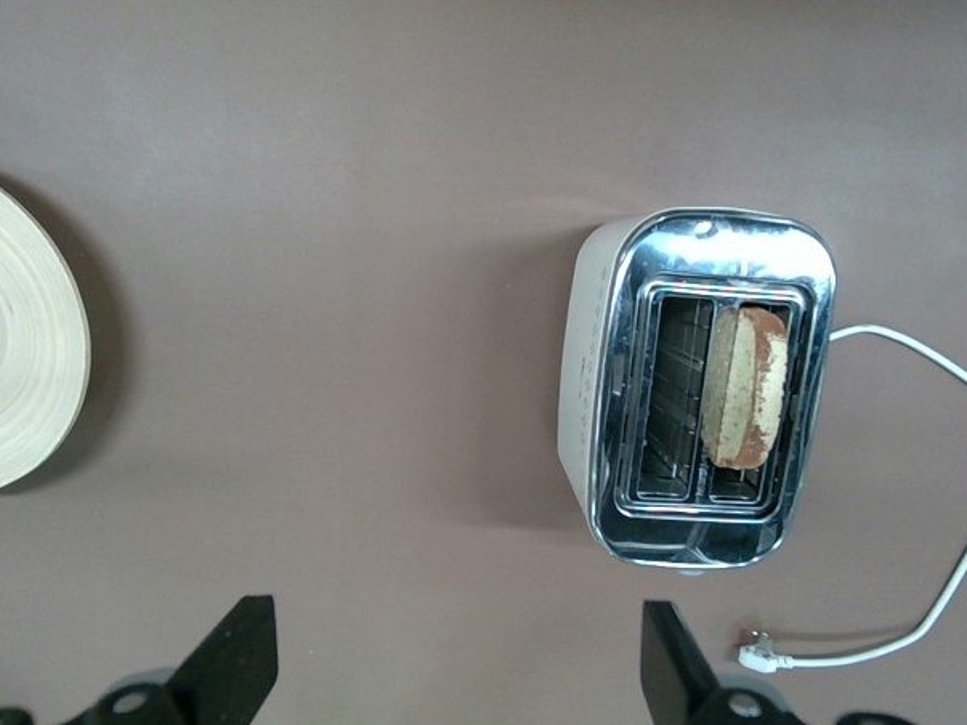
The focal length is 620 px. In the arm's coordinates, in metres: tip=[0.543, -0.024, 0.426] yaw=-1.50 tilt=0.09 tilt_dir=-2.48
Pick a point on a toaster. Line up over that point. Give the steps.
Toaster: pixel (656, 279)
Going straight down, the gripper lands at: (468, 367)
Offset right in the image ≈ 0.123 m
Offset up in the image ≈ 0.082 m
Image right, in the arm's axes = (cos(yaw), sin(yaw)) = (cos(-1.50), sin(-1.50)) = (0.071, -0.997)
Image up, in the arm's axes = (-sin(yaw), cos(yaw)) = (0.997, 0.071)
Move = offset right × image right + offset up × image up = 0.123 × (0.071, -0.997) + 0.082 × (0.997, 0.071) = (0.090, -0.117) m
New position = tip + move = (0.543, -0.024) + (0.090, -0.117) = (0.633, -0.141) m
Distance to move = √(0.090² + (-0.117)²) = 0.148 m
Lined up before the move (within 0.02 m)? 0.148 ≥ 0.02, so no
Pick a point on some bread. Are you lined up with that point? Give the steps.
Bread: pixel (746, 372)
Going straight down, the gripper lands at: (468, 367)
Offset right in the image ≈ 0.173 m
Offset up in the image ≈ 0.025 m
Image right, in the arm's axes = (cos(yaw), sin(yaw)) = (cos(-1.50), sin(-1.50)) = (0.071, -0.997)
Image up, in the arm's axes = (-sin(yaw), cos(yaw)) = (0.997, 0.071)
Move = offset right × image right + offset up × image up = 0.173 × (0.071, -0.997) + 0.025 × (0.997, 0.071) = (0.037, -0.171) m
New position = tip + move = (0.543, -0.024) + (0.037, -0.171) = (0.580, -0.195) m
Distance to move = √(0.037² + (-0.171)²) = 0.175 m
Lined up (within 0.02 m)? 0.175 ≥ 0.02, so no
